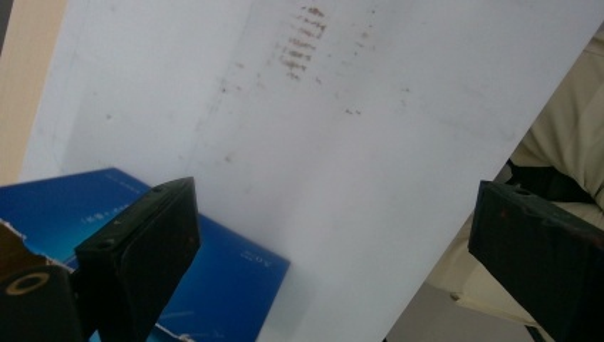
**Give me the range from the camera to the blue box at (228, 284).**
28.2 cm

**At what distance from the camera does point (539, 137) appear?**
40.9 cm

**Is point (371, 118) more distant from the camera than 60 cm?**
nope

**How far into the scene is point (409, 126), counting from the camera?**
30.6 cm

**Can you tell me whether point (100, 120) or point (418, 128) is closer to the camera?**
point (418, 128)

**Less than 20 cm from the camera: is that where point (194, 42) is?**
nope

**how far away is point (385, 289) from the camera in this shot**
33.6 cm

